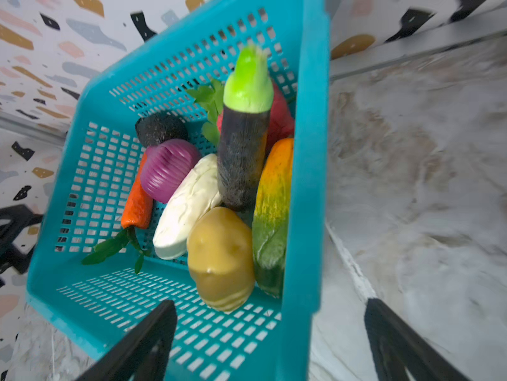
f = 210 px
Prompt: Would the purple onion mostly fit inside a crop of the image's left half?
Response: Yes.

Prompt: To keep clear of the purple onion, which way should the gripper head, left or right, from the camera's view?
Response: Right.

